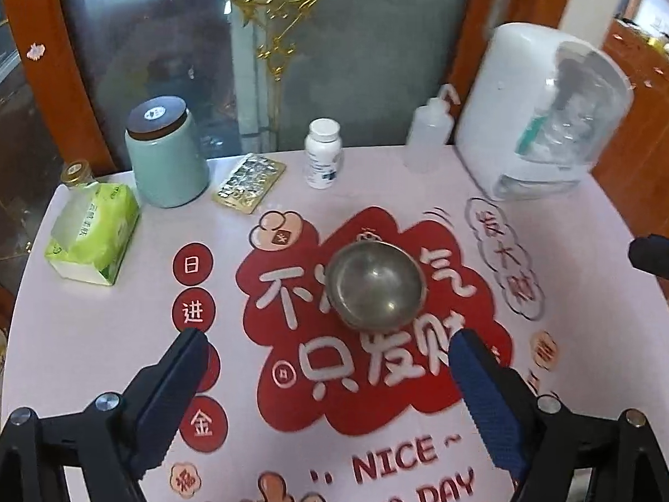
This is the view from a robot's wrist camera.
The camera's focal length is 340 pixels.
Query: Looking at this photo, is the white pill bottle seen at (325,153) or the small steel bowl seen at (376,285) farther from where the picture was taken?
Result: the white pill bottle
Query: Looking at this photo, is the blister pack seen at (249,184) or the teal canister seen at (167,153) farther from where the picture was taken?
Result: the blister pack
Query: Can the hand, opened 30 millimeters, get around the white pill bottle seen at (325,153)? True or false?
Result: false
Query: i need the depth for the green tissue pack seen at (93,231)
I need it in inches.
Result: 14.6 inches
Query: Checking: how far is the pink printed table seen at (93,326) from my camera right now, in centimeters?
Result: 35.7 centimeters
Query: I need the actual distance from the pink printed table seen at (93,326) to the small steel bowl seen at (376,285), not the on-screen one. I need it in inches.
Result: 14.2 inches
